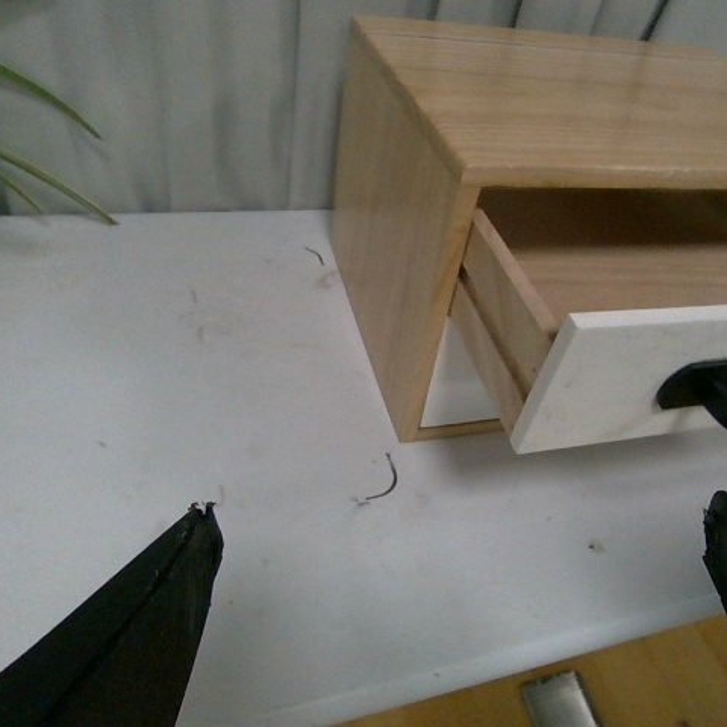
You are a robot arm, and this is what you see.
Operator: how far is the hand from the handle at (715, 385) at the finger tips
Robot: 8 in
